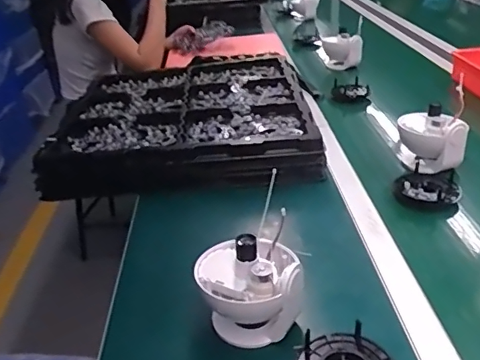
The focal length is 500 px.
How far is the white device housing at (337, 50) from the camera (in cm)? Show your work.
Edge pixels: (316, 51), (362, 51)
Actual size ≈ 13.7 cm
Size in the image = 362 - 316 = 46 px
Depth = focal length × actual size / size in the image = 500 × 13.7 / 46 = 148.9 cm
